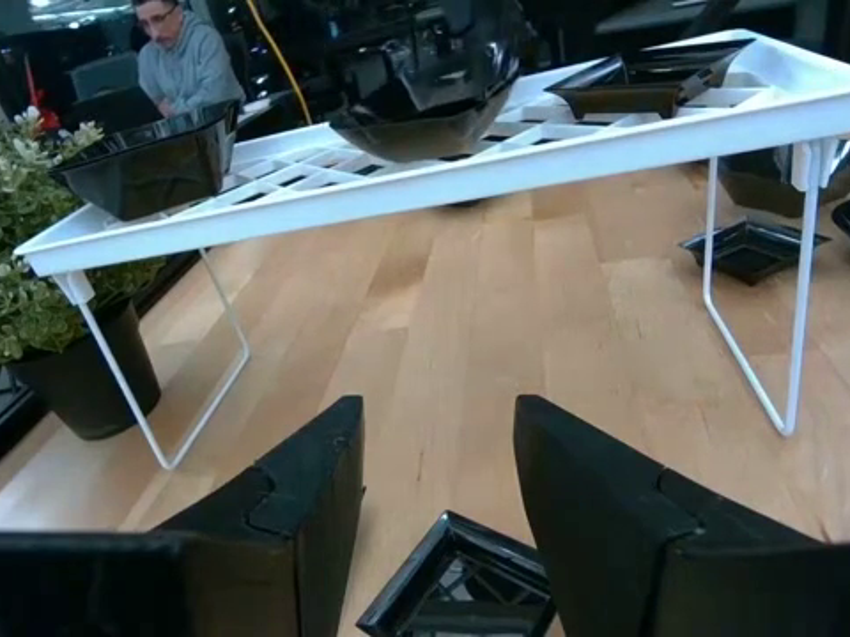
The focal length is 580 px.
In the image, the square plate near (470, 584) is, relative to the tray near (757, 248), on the left.
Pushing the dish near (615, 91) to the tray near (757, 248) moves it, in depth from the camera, farther
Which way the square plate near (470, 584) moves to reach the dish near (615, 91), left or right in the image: right.
